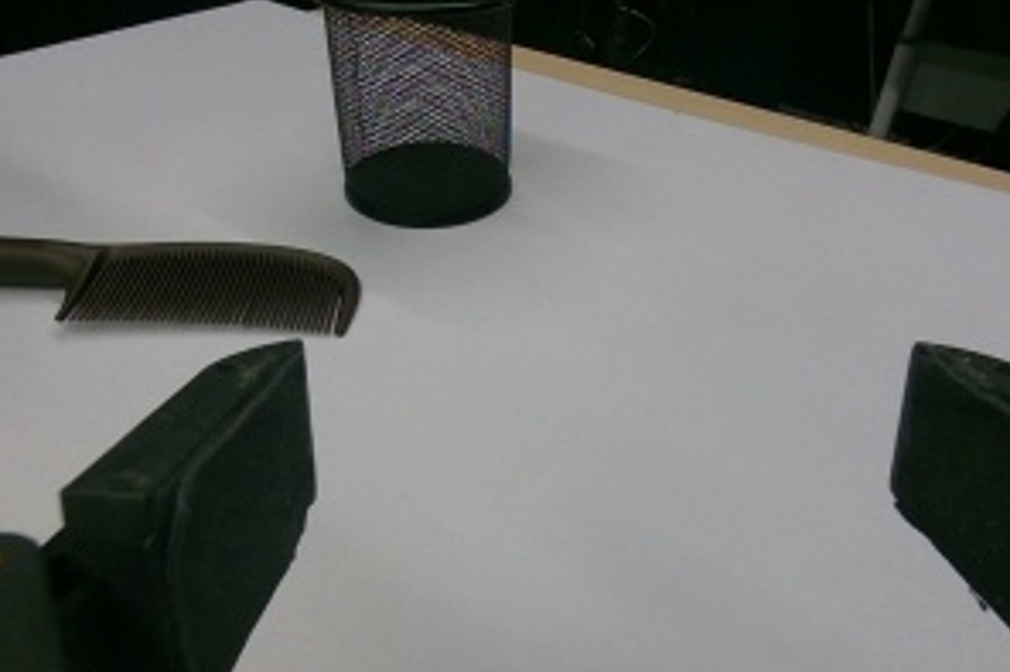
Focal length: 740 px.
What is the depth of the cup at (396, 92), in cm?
32.0
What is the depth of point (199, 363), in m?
0.264
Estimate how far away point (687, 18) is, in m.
1.960
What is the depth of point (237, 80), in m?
0.479
